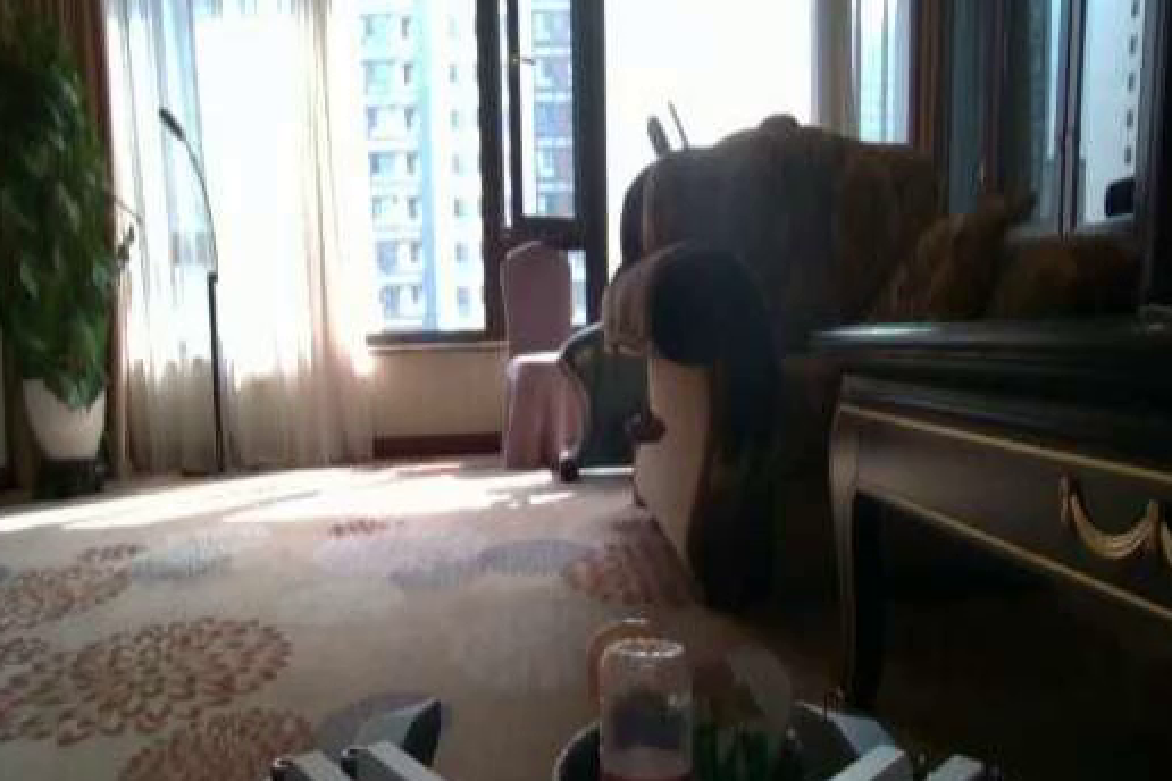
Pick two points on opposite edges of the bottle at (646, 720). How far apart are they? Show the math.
Physical size ≈ 6.3 cm
Endpoints: (600, 720), (691, 720)
Apparent size = 691 - 600 = 91 px
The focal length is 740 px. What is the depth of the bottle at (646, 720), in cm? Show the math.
Depth = focal length * physical size / apparent size = 740 * 6.3 / 91 = 51.2 cm
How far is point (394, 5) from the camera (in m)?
4.132
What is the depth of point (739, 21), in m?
4.274
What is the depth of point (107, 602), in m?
1.993
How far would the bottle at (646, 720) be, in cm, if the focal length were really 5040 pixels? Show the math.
Depth = focal length * physical size / apparent size = 5040 * 6.3 / 91 = 348.9 cm
